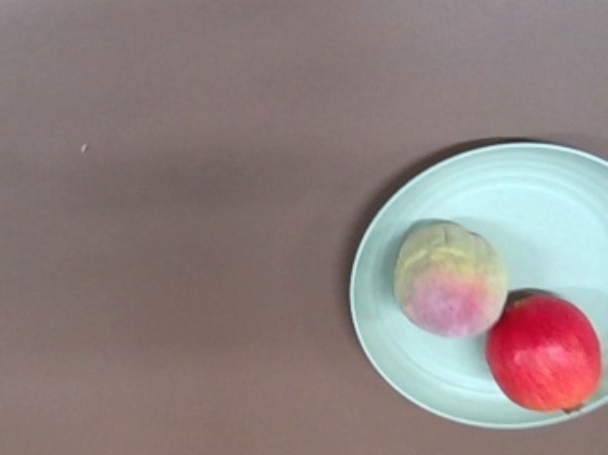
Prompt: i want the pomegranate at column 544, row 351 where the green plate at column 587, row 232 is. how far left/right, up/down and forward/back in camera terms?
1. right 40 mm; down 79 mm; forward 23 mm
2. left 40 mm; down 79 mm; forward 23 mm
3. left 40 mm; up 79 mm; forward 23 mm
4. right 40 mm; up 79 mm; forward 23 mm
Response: 4

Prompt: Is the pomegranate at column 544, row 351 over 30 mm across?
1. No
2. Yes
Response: 2

